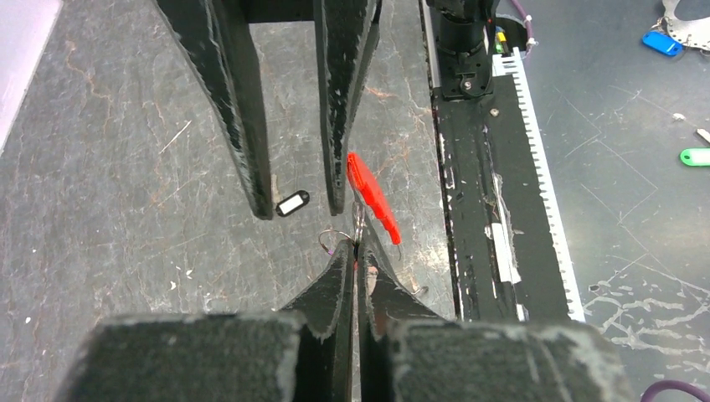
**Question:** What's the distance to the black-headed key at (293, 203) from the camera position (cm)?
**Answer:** That's 47.7cm.

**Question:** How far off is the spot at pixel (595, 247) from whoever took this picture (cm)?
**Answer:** 40.5cm.

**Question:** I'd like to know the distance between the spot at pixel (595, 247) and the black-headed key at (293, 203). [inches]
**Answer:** ~14.4in

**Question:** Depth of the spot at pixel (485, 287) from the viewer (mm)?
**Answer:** Around 408mm.

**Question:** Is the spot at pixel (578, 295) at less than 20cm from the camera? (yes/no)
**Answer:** No

